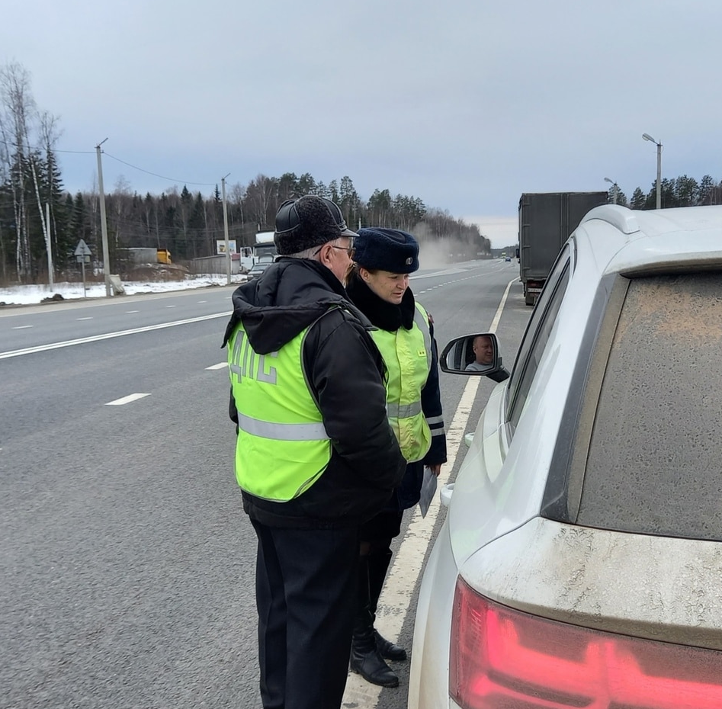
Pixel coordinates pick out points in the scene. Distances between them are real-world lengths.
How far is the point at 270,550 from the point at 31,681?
1.33 m

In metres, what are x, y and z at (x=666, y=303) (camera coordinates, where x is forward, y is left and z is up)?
(1.44, -0.51, 0.08)

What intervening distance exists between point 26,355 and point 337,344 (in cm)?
1264

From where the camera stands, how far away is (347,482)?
2.54 m

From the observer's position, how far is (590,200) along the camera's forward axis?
83.6 ft

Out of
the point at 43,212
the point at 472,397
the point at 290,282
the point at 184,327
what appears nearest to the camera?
the point at 290,282

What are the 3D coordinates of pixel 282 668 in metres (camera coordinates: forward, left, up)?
(2.78, 0.26, -1.04)

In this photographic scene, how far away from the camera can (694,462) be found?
128cm

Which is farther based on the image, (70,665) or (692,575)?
(70,665)

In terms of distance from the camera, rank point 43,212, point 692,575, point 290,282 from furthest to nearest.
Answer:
1. point 43,212
2. point 290,282
3. point 692,575

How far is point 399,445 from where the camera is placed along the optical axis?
293 centimetres

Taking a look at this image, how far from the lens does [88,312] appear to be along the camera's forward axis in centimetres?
2661

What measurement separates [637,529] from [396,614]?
2761 mm

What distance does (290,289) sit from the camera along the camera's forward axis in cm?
254

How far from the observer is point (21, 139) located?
6640 cm

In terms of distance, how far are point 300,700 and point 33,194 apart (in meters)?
76.1

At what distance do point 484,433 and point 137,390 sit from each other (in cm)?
852

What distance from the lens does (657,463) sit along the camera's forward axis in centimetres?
129

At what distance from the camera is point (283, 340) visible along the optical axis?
7.97 ft

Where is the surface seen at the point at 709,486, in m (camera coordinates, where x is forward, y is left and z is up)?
(1.25, -0.52, -0.20)

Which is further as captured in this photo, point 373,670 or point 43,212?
point 43,212

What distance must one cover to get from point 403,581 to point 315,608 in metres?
1.74

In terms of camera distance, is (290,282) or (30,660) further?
(30,660)
